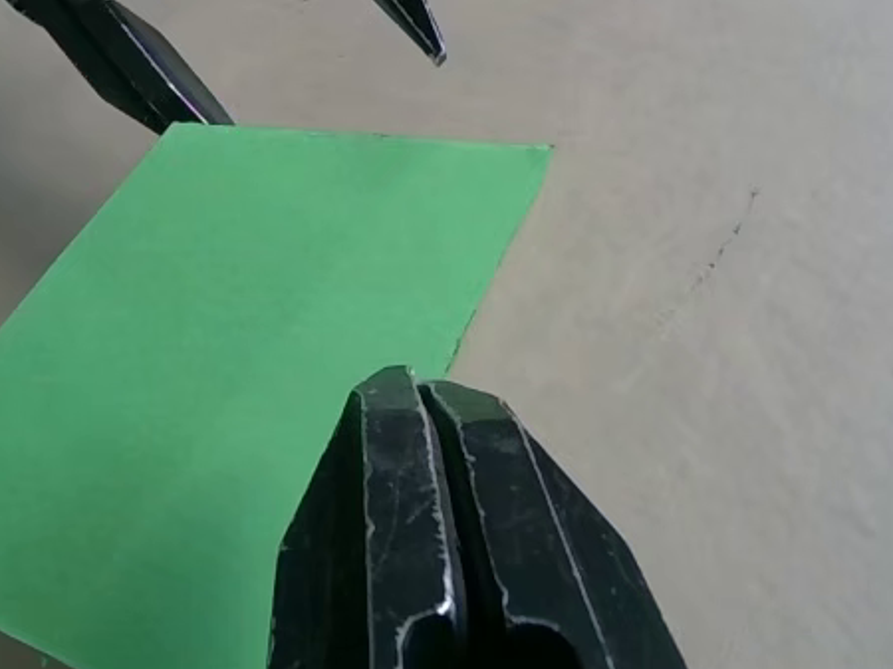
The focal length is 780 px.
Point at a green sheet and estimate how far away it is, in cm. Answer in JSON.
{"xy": [96, 497], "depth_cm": 12.7}
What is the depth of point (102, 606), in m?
0.115
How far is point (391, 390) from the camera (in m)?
0.082
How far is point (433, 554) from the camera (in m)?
0.062
